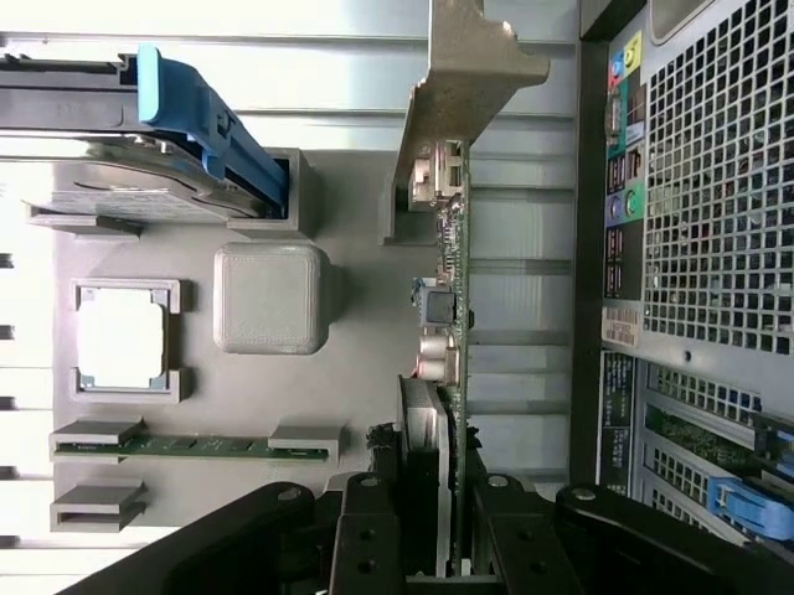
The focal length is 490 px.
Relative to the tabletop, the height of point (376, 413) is 0 in.
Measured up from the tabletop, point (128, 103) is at 6 in.
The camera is 11 in above the tabletop.
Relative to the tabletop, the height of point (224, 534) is 7 in.
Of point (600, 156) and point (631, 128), point (631, 128) is higher.
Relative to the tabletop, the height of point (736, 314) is 4 in.
